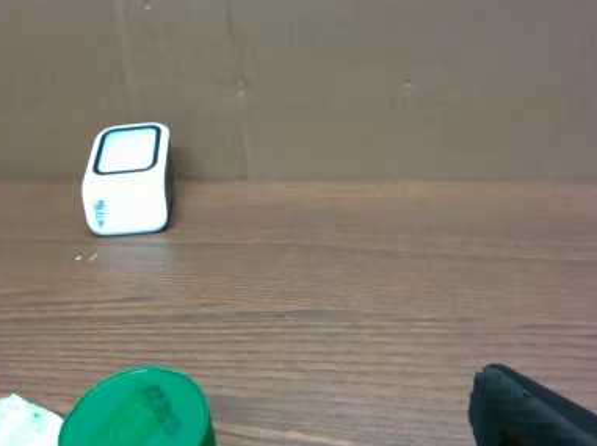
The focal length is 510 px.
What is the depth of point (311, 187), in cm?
61.9
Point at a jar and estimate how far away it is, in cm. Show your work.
Position in the image: (135, 440)
Edges: (61, 426), (212, 426)
Size in the image = 212 - 61 = 151 px
True size: about 6.6 cm
Distance = focal length * true size / size in the image = 510 * 6.6 / 151 = 22.3 cm
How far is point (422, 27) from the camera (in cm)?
52.9
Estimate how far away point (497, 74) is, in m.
0.529
